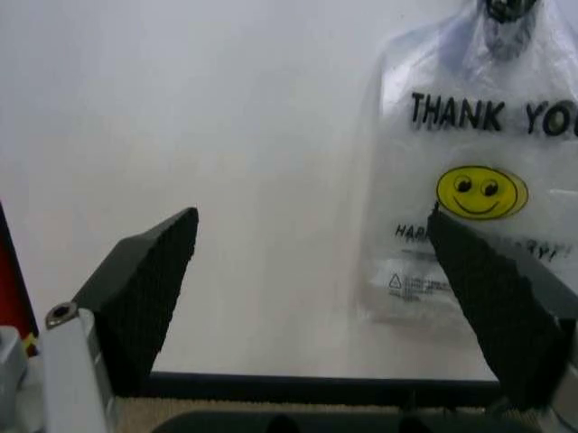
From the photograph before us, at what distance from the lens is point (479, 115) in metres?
0.410

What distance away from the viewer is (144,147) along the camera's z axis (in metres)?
0.468

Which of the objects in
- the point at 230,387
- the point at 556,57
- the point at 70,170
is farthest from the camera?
the point at 230,387

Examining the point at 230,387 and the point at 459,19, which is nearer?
the point at 459,19

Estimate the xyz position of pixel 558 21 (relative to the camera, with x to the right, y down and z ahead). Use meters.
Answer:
(0.345, -0.189, 0.374)

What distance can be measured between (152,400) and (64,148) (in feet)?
1.313

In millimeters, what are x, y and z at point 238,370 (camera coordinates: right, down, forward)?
(-99, 229, 590)

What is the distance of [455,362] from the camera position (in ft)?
1.911

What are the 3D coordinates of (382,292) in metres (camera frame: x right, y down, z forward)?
(0.150, 0.088, 0.463)

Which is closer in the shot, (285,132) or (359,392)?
(285,132)

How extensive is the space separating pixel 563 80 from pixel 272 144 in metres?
0.392

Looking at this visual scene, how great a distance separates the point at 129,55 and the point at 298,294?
39.8cm

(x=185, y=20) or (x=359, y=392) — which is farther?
(x=359, y=392)

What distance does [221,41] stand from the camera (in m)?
0.425

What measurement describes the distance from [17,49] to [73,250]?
0.248m

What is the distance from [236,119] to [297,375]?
1.289 feet

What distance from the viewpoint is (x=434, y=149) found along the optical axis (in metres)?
0.426

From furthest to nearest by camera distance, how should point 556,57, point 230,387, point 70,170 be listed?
point 230,387 > point 70,170 > point 556,57

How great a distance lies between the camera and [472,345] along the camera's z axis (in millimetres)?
570

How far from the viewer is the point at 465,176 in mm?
429

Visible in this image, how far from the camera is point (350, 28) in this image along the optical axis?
16.49 inches

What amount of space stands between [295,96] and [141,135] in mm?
249

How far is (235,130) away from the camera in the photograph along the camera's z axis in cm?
46.0
